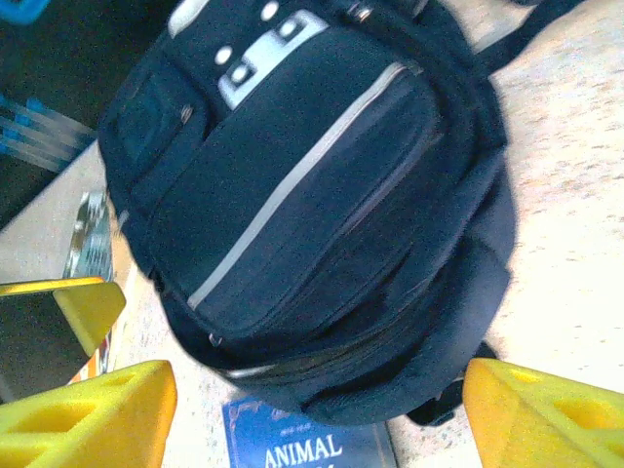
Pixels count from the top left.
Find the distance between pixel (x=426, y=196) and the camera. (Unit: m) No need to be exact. 0.23 metres
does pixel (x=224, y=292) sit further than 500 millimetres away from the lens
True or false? False
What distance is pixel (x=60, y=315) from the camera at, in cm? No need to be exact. 17 centimetres
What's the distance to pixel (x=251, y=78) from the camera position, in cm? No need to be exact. 32 centimetres
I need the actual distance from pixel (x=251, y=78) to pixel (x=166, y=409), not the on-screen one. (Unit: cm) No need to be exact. 29 centimetres
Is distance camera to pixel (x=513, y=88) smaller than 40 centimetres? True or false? True
